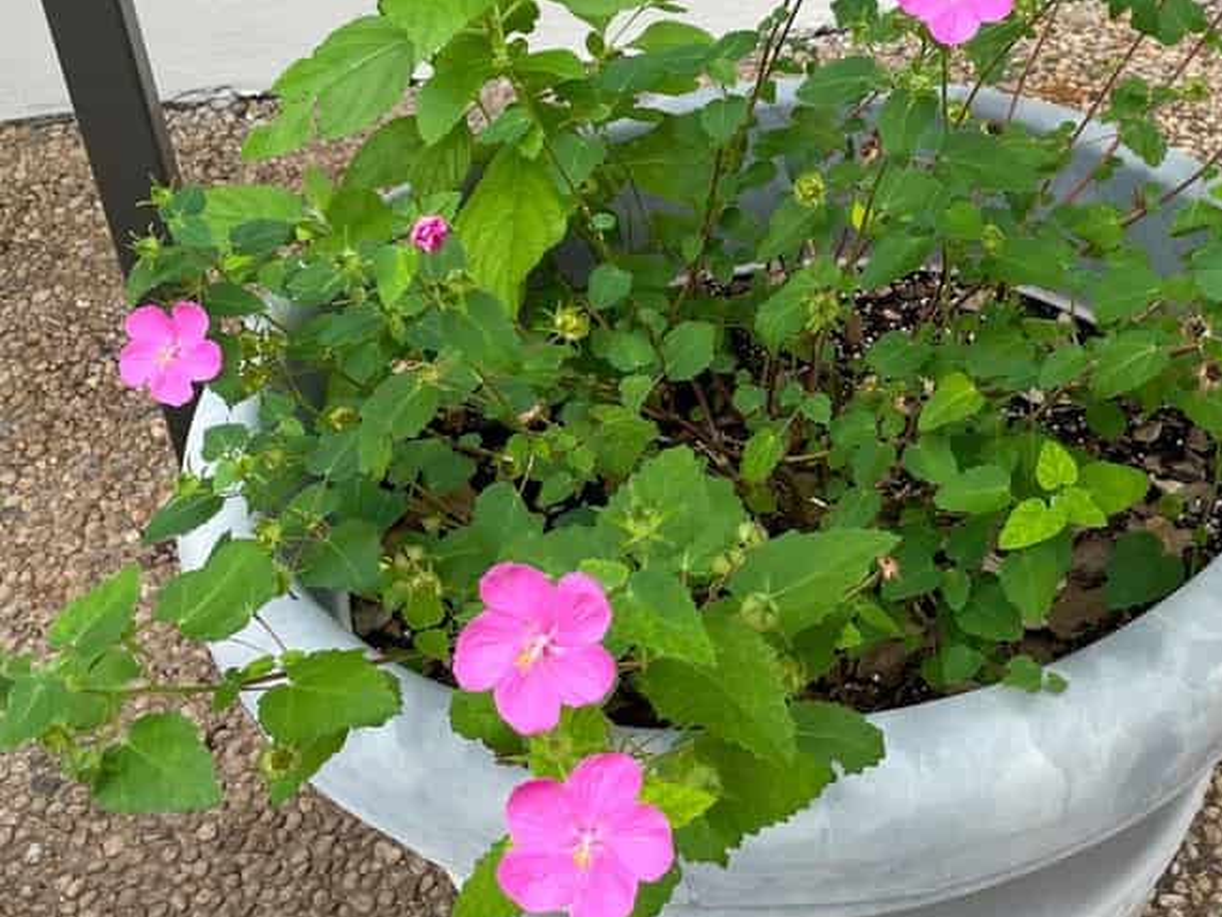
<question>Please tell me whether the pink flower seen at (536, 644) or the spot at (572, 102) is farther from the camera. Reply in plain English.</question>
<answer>For the pink flower seen at (536, 644) versus the spot at (572, 102), the deeper object is the spot at (572, 102).</answer>
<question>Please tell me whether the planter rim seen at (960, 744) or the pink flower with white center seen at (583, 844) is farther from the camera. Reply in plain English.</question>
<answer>For the planter rim seen at (960, 744) versus the pink flower with white center seen at (583, 844), the deeper object is the planter rim.</answer>
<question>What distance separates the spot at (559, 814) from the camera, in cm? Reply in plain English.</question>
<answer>In camera coordinates, the spot at (559, 814) has a depth of 113.7 cm.</answer>
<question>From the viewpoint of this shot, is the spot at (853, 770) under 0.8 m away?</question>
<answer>Nope.</answer>
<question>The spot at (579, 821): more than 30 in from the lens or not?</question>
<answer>Yep.</answer>
